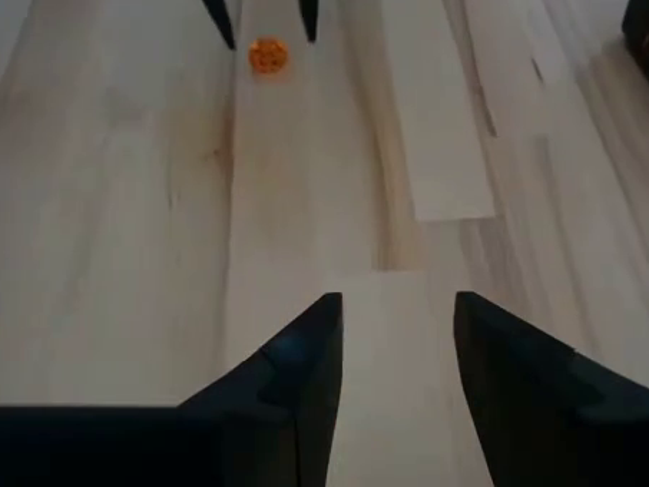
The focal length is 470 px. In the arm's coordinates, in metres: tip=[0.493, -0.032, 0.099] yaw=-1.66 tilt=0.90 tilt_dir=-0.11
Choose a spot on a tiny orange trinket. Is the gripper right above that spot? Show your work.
Tiny orange trinket: pixel (267, 49)
Where the gripper would land: (371, 399)
Offset right in the picture ≈ -0.062 m
Offset up in the picture ≈ 0.198 m
Picture right, in the arm's axes = (cos(yaw), sin(yaw)) = (cos(-1.66), sin(-1.66)) = (-0.089, -0.996)
Picture up, in the arm's axes = (-sin(yaw), cos(yaw)) = (0.996, -0.089)
Move = offset right × picture right + offset up × picture up = -0.062 × (-0.089, -0.996) + 0.198 × (0.996, -0.089) = (0.203, 0.044) m
Goal = tip + move = (0.493, -0.032) + (0.203, 0.044) = (0.696, 0.012) m
Length of the move = √(0.203² + 0.044²) = 0.208 m
Lined up (within 0.02 m)? 0.208 ≥ 0.02, so no
